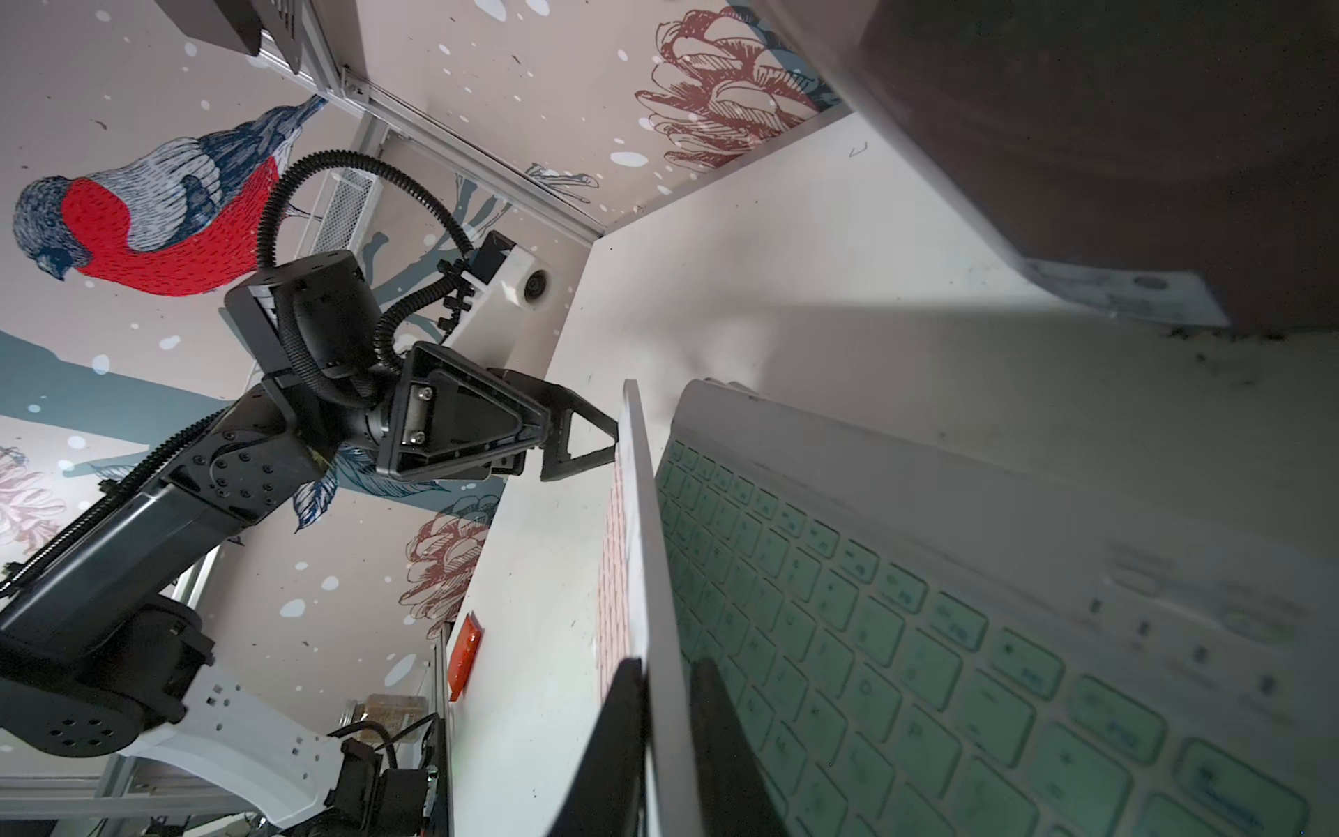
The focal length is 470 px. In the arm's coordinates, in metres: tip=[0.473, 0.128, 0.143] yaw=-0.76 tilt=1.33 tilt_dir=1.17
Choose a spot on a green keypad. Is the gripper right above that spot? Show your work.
Green keypad: at (869, 653)
Where the gripper would land: (881, 719)
Gap right in the image ≈ 0.002 m
Gap up in the image ≈ 0.016 m
Image right, in the arm's axes = (cos(yaw), sin(yaw)) = (cos(-0.76), sin(-0.76)) = (0.725, -0.689)
Image up, in the arm's axes = (-sin(yaw), cos(yaw)) = (0.689, 0.725)
Move = gap right × image right + gap up × image up = 0.002 × (0.725, -0.689) + 0.016 × (0.689, 0.725) = (0.012, 0.010) m
Target = tip + move = (0.473, 0.128) + (0.012, 0.010) = (0.485, 0.138) m
Length of the move = √(0.012² + 0.010²) = 0.016 m
Lined up (within 0.02 m)? 0.016 < 0.02, so yes
